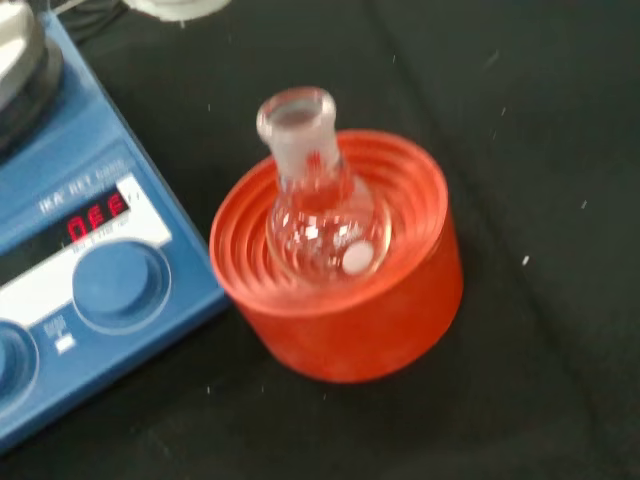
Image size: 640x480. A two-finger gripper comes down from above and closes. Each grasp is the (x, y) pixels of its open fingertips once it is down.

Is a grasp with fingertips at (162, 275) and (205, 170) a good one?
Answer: No

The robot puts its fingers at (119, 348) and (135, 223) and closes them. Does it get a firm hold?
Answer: Yes

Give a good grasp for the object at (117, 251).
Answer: [[66, 337], [164, 233]]

